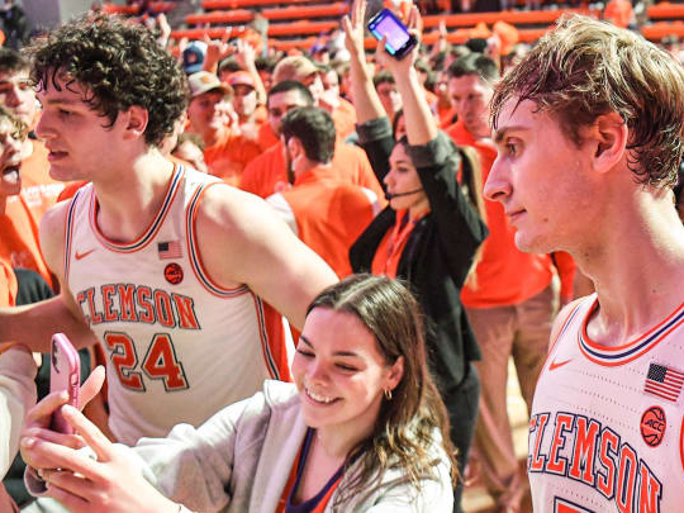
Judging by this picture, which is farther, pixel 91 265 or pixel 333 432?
pixel 91 265

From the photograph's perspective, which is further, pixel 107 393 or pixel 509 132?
pixel 107 393

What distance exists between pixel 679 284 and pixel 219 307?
1350mm

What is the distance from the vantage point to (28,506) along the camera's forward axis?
8.16 ft

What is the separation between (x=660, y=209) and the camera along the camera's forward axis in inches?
53.7

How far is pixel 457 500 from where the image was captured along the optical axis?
3706 millimetres

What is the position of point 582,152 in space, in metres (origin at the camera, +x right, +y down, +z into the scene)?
(0.35, -0.15, 1.35)

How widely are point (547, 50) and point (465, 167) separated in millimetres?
2362

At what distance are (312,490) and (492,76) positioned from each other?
3586 millimetres

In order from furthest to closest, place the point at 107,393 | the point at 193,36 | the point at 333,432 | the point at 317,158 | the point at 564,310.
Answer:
the point at 193,36, the point at 317,158, the point at 107,393, the point at 333,432, the point at 564,310

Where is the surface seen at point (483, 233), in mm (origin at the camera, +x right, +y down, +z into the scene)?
(552, -89, 3594)

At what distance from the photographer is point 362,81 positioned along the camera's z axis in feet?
13.0

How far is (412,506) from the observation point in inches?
73.6

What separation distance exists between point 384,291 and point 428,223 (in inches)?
59.4

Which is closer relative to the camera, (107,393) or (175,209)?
(175,209)

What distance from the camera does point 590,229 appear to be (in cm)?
137

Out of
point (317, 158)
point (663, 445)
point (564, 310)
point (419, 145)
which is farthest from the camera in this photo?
point (317, 158)

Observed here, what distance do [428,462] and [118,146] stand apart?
1.12 metres

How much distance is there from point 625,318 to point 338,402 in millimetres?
782

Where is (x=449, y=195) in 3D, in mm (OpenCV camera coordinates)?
(404, -229, 3471)

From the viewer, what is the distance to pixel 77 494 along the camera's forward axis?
140cm

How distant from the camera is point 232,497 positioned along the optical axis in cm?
202

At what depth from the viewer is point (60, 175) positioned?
2.33 metres
